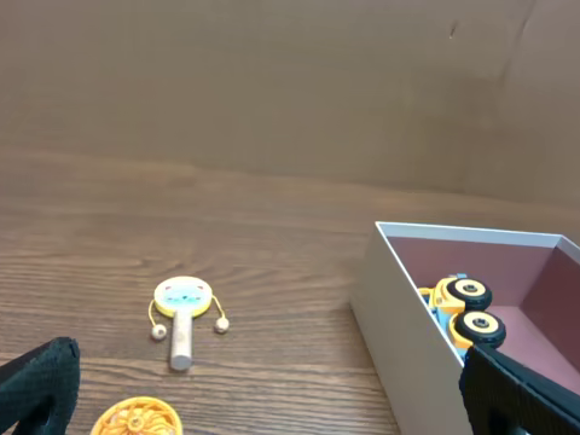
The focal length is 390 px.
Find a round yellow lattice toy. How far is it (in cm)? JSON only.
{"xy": [141, 416], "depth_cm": 22.8}
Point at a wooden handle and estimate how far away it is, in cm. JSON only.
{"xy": [181, 319], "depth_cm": 31.2}
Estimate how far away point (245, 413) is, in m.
0.27
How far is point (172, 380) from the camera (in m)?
0.28
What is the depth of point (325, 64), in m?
0.55
